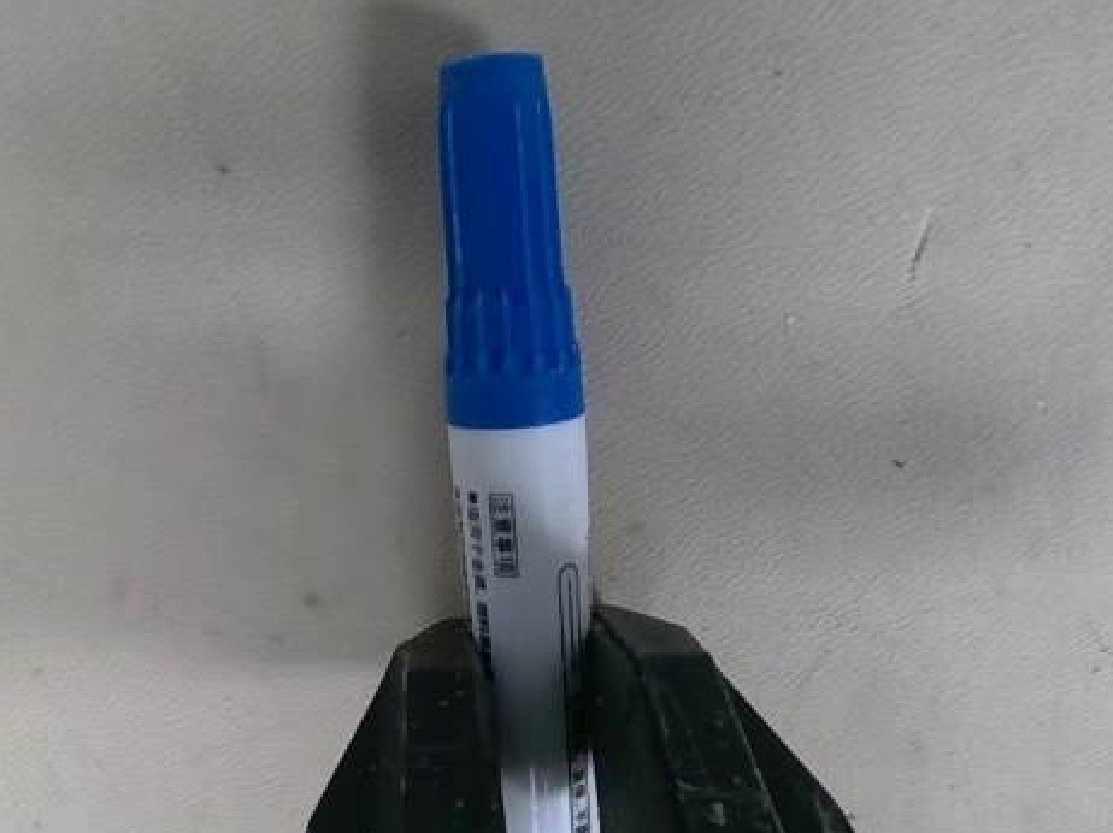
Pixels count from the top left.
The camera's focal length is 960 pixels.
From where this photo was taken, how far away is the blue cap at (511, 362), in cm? I'd estimate 8.4 cm.
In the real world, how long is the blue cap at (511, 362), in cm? Approximately 3.3 cm.
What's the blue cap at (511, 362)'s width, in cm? Around 1.0 cm, I'd say.
